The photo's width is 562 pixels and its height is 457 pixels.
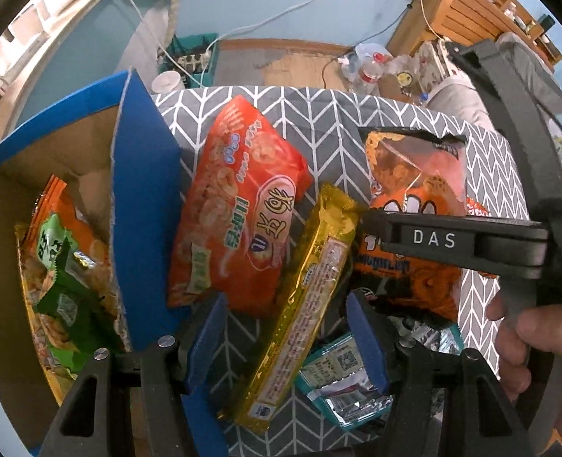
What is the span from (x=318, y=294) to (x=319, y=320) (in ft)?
0.064

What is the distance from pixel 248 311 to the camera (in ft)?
0.545

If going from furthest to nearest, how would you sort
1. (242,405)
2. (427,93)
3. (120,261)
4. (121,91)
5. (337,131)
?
(427,93), (337,131), (242,405), (121,91), (120,261)

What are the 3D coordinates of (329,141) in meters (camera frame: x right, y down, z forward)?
(0.045, -0.082, 0.211)

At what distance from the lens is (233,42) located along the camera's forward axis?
0.974 m

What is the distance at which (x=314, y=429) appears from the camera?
0.544 feet

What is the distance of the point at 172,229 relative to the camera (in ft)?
0.512

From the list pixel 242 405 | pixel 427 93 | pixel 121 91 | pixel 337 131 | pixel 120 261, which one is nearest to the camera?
pixel 120 261

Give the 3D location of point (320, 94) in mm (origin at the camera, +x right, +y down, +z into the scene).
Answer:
(41, -139, 218)

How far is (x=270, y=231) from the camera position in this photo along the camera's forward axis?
170mm

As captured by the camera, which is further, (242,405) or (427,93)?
(427,93)

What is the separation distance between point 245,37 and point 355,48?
23.27 inches

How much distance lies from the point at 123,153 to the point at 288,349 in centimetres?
15.3

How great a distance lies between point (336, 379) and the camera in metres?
0.163

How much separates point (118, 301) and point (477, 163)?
37.7cm

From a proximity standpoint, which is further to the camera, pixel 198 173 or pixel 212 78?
pixel 212 78

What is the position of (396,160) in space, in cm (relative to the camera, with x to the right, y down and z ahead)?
(8.5, -5.0, 15.6)

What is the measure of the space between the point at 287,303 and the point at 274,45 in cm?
136.3

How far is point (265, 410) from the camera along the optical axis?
14.0cm

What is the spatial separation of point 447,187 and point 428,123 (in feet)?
0.482

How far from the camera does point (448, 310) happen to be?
141mm

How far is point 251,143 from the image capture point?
6.15 inches

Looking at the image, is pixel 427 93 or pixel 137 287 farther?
pixel 427 93
